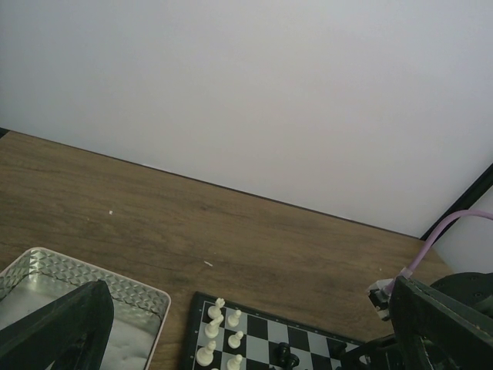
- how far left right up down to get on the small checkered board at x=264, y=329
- 2.0 cm right; 28.1 cm down
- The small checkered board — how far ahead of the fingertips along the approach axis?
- 22.3 cm
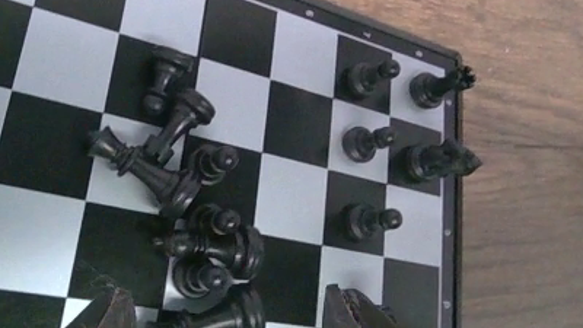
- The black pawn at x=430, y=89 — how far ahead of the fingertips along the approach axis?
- 17.2 cm
